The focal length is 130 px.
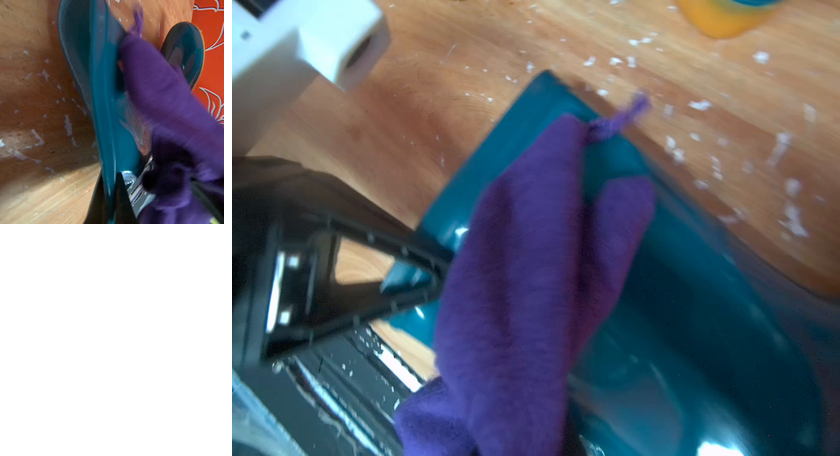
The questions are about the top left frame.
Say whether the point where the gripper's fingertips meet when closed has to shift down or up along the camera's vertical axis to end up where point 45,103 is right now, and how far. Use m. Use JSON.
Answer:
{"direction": "up", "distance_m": 0.055}

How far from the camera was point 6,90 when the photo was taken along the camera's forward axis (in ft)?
0.265

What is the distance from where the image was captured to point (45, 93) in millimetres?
100

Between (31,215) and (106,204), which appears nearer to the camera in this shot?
(106,204)

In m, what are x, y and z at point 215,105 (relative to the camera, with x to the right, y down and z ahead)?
(0.474, -0.027, 0.580)

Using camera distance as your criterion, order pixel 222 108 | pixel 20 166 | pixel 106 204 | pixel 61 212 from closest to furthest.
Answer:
1. pixel 106 204
2. pixel 20 166
3. pixel 61 212
4. pixel 222 108

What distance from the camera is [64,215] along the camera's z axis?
0.443ft

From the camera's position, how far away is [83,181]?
151mm

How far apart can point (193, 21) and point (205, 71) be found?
0.235 metres

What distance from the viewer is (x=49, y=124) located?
107mm

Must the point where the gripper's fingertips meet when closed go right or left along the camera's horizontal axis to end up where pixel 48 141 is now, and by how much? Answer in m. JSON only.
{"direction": "left", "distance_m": 0.054}

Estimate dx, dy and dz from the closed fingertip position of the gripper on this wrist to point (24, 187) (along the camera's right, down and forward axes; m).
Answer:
(-0.068, 0.007, 0.002)

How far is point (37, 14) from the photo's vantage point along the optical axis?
3.41 inches

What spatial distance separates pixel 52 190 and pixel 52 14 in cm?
14.2

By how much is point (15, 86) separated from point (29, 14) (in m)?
0.047

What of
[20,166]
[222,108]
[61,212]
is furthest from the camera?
[222,108]

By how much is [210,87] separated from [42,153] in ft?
2.348

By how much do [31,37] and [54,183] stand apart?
117mm

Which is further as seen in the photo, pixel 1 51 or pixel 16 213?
pixel 16 213

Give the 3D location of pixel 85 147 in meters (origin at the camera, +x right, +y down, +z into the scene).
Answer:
(-0.030, 0.038, 0.145)

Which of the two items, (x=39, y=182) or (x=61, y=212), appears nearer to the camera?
(x=39, y=182)

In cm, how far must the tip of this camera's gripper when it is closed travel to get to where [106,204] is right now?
2.3

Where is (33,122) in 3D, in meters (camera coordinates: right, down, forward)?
(-0.061, 0.008, 0.097)

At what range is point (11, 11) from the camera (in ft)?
0.249

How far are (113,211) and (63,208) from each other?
0.090 m

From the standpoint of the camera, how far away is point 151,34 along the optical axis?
9.44 inches

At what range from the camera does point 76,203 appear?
5.81 inches
